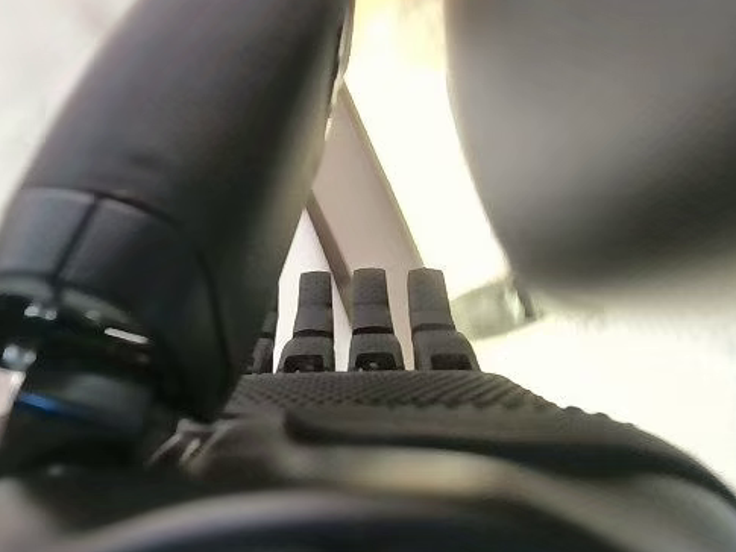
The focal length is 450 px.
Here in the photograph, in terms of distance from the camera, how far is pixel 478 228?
24.72 inches

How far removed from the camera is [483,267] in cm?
62.2

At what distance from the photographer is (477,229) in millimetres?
628

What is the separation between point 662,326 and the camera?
54.0 centimetres

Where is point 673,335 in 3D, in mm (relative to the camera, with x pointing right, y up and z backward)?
(315, -62, -537)

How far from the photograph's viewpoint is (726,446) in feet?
1.709

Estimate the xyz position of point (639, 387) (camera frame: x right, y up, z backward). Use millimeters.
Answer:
(285, -118, -543)

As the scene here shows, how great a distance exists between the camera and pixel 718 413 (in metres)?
0.524

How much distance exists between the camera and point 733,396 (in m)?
0.521

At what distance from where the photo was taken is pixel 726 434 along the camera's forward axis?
52.1 centimetres

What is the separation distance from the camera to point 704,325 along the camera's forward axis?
1.739 feet

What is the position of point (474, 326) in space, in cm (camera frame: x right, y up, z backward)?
(12.5, -6.1, -57.9)
